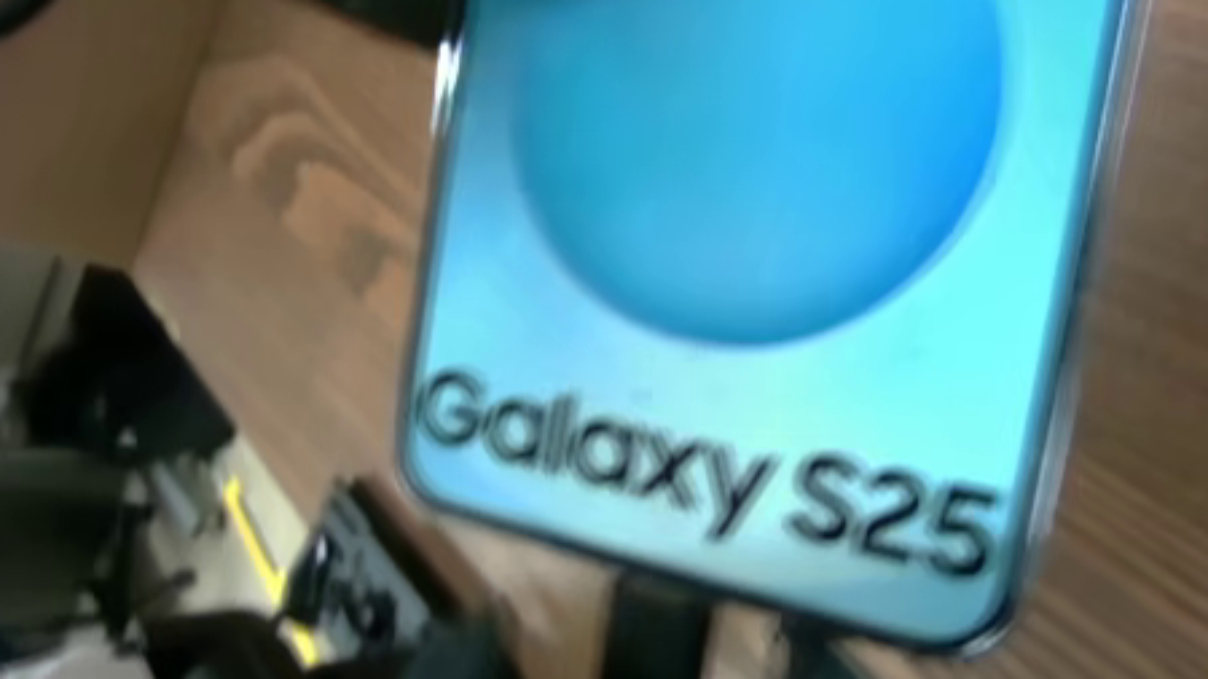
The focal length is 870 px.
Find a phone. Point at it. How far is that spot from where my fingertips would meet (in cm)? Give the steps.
Where the fingertips would meet: at (642, 647), depth ~ 9.5 cm
Phone: at (787, 79), depth ~ 8.4 cm
Forward = object depth - fingertip depth = 8.4 - 9.5 = -1.1 cm
Right of the fingertips ~ 1.4 cm
Down from the fingertips ~ -5.9 cm
Total distance = sqrt(forward**2 + right**2 + down**2) = sqrt((-1.1)**2 + 1.4**2 + (-5.9)**2) = 6.2 cm
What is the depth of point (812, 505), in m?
0.084
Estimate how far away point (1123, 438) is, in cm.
26.8
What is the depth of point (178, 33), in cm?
69.4
